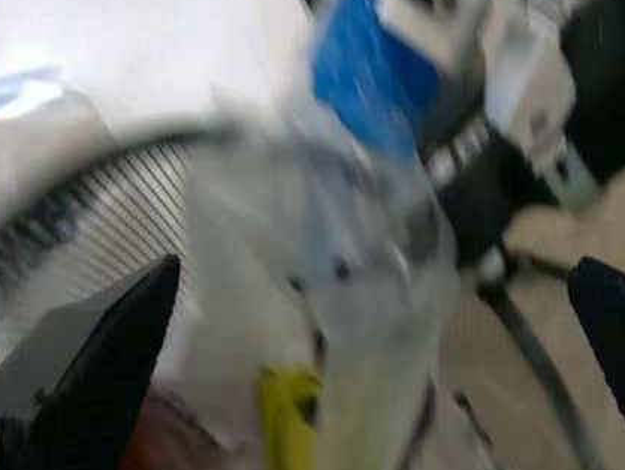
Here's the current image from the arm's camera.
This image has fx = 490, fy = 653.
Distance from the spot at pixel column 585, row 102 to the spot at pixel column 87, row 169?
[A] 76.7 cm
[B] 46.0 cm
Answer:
[B] 46.0 cm
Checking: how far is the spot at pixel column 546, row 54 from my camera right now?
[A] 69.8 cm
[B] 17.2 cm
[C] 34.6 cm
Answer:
[B] 17.2 cm
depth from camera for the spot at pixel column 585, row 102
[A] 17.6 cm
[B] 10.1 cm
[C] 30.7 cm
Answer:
[A] 17.6 cm
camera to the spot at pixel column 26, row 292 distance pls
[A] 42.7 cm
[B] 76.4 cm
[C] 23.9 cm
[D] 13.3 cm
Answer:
[A] 42.7 cm
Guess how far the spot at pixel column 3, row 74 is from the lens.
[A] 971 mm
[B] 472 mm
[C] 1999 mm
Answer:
[B] 472 mm
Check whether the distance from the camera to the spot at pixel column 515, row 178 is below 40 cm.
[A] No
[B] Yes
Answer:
[B] Yes
